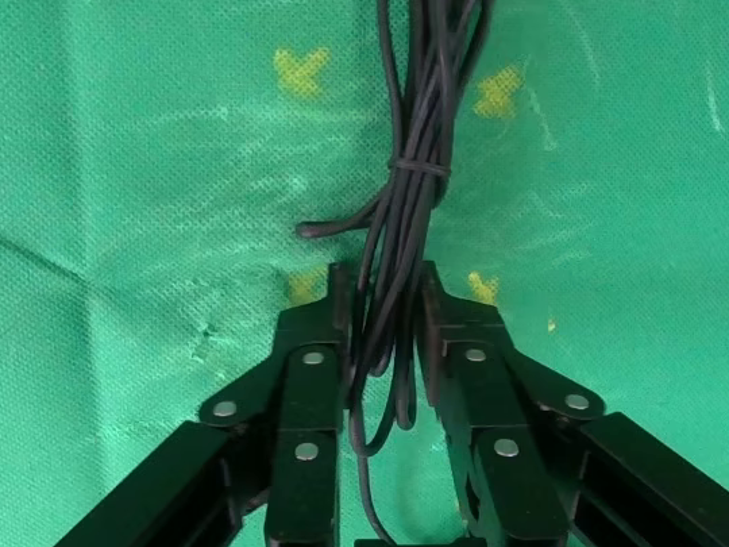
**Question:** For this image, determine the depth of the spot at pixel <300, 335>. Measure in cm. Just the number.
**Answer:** 12.1

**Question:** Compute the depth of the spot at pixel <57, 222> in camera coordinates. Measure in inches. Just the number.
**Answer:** 5.9

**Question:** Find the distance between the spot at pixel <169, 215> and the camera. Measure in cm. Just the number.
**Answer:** 15.5

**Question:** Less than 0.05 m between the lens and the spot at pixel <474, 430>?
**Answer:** No.

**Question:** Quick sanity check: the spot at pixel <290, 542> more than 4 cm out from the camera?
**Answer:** Yes.

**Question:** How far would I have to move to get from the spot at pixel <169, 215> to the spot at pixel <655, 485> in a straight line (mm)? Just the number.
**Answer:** 126

